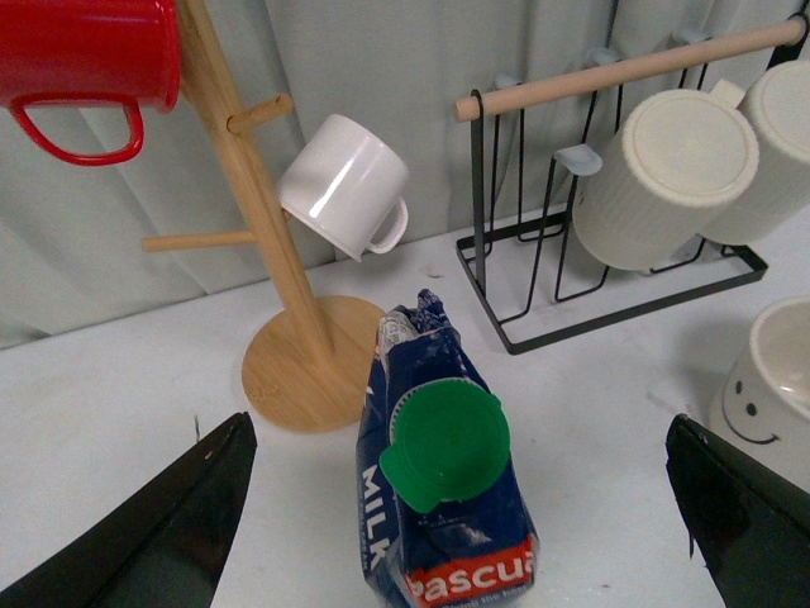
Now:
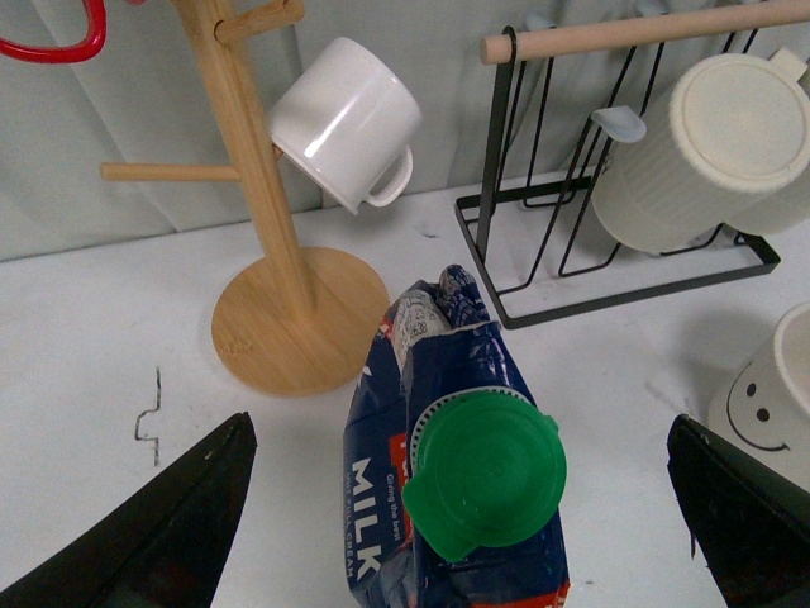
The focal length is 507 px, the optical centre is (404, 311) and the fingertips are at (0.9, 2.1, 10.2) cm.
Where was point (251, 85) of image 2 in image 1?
[259, 162]
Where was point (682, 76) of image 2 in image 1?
[631, 113]
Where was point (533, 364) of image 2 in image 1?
[539, 384]
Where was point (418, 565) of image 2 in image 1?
[402, 525]
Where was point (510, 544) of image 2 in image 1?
[470, 497]
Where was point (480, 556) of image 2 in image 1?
[451, 514]
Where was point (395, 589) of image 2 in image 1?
[395, 562]
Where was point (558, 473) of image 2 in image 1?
[505, 438]
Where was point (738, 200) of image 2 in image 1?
[697, 215]
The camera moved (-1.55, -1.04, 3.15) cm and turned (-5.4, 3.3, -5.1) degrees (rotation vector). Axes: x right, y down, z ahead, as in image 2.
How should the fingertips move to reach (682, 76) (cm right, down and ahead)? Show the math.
In image 1: (631, 113)
Lens distortion: small
Without the rotation = (631, 113) rotated by (5.4, -3.3, 5.1) degrees = (624, 82)
Disparity in x = 624 - 682 = -58 px
Pixels from centre = 624 - 404 = 220 px
Depth = (focal length * move right - pixels from centre * move ahead) / disparity = (507 * (-1.55) - 220 * 3.15) / (-58) = (-785.85 - 693) / (-58) = -1478.85 / (-58) = 25.5 cm
Right of the camera ≈ 14.2 cm
Down from the camera ≈ -12.0 cm
From the fingertips = (right, down, depth) - fingertips = (14.2, -12.0, 25.5) - (0.9, 2.1, 10.2) = (13.3, -14.1, 15.3) cm
Would closing now pinch that exact spot? no
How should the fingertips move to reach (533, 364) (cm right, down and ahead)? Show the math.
In image 1: (539, 384)
Lens distortion: small
Without the rotation = (539, 384) rotated by (5.4, -3.3, 5.1) degrees = (502, 345)
Disparity in x = 502 - 533 = -31 px
Pixels from centre = 502 - 404 = 98 px
Depth = (focal length * move right - pixels from centre * move ahead) / disparity = (507 * (-1.55) - 98 * 3.15) / (-31) = (-785.85 - 308.7) / (-31) = -1094.55 / (-31) = 35.3 cm
Right of the camera = (x - centre x) * depth / focal length = (533 - 404) * 35.3 / 507 = 9.0 cm
Down from the camera = (y - centre y) * depth / focal length = (364 - 311) * 35.3 / 507 = 3.7 cm
From the fingertips = (right, down, depth) - fingertips = (9.0, 3.7, 35.3) - (0.9, 2.1, 10.2) = (8.1, 1.6, 25.1) cm
Would closing now pinch that exact spot? no
